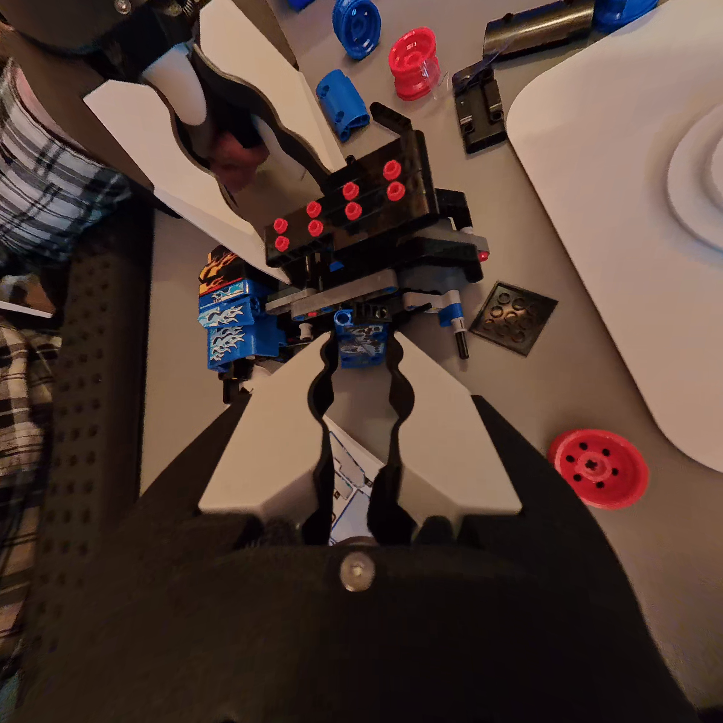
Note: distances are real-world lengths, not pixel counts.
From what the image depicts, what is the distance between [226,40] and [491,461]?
0.188m

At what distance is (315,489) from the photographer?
0.231ft

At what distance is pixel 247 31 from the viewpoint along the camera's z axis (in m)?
0.127

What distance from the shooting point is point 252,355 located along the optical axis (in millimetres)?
159

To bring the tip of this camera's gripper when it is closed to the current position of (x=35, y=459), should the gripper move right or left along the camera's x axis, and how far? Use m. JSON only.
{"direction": "left", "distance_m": 0.268}

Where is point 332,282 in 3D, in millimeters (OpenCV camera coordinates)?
(-14, -36, 141)

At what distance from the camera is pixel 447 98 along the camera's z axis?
201 mm

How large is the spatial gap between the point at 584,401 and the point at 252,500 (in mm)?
152

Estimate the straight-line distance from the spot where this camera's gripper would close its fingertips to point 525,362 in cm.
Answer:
8.6

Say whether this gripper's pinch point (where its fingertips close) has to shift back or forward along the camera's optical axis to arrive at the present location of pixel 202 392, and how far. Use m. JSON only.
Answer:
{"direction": "forward", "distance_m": 0.084}

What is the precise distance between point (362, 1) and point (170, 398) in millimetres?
320

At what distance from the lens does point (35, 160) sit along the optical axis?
0.219m

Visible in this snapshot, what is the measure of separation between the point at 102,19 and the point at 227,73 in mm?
45

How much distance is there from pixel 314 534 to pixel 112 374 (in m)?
0.213

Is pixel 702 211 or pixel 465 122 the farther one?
pixel 465 122

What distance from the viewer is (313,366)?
0.347ft

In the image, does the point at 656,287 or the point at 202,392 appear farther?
the point at 202,392

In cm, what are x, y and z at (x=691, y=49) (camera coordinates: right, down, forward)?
(16.3, -15.4, 15.0)

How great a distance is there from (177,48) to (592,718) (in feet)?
0.779

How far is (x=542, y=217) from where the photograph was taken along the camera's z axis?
16.6cm

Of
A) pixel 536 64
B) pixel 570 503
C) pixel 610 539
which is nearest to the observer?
pixel 570 503

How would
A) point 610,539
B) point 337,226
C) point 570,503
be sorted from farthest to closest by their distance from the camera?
1. point 610,539
2. point 337,226
3. point 570,503

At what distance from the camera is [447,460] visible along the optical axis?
7.3cm

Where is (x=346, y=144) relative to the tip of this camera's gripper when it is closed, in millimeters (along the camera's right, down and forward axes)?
(-12, -148, 75)

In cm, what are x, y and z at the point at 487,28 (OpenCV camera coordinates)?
(7.8, -20.6, 18.7)

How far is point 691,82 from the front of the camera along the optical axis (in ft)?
0.484

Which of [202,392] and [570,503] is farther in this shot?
[202,392]
